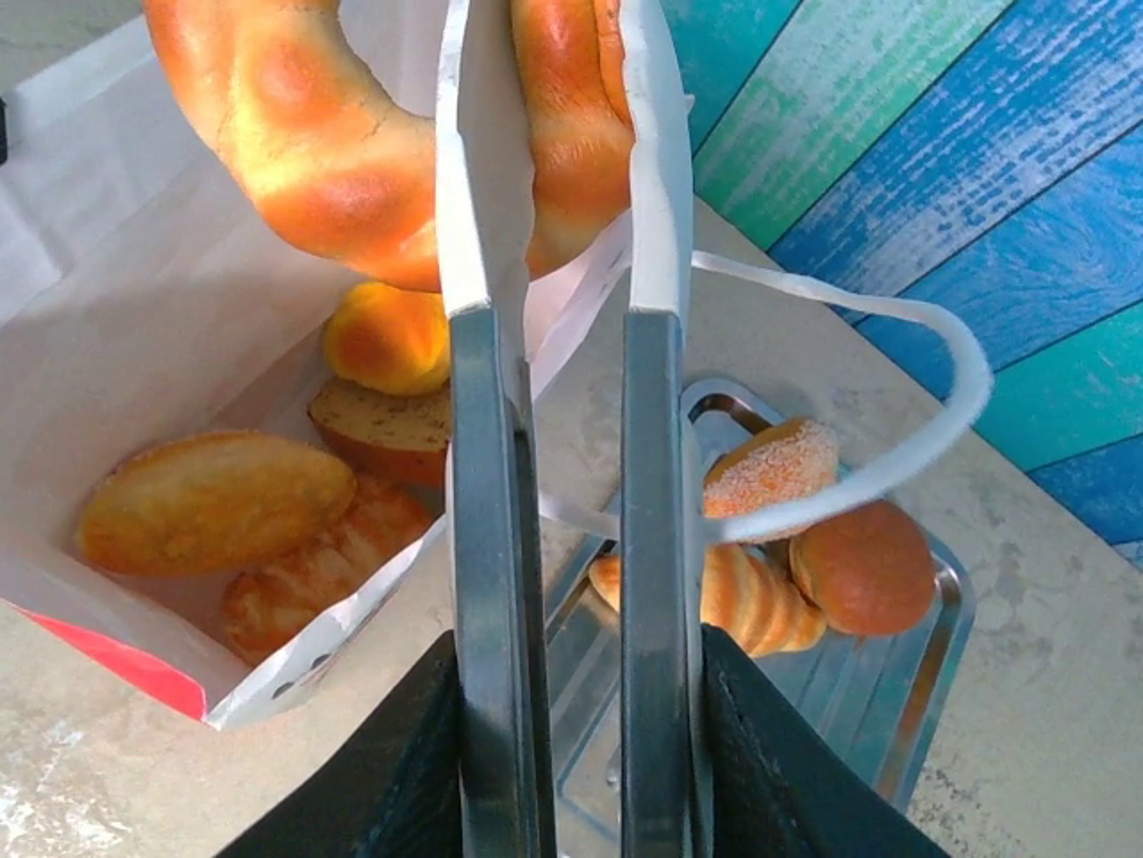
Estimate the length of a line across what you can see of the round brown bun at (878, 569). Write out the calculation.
Actual size ≈ 8.5 cm
Opposite edges: (809, 597), (929, 550)
Size in pixels = √((929 − 809)² + (597 − 550)²) = 129 px
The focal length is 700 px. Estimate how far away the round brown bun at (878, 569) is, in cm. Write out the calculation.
Depth = focal length × actual size ÷ size in pixels = 700 × 8.5 ÷ 129 = 46.1 cm
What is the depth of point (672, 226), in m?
0.09
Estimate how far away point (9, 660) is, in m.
0.33
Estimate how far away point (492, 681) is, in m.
0.08
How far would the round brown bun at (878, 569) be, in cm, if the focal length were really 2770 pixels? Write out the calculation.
Depth = focal length × actual size ÷ size in pixels = 2770 × 8.5 ÷ 129 = 182.5 cm
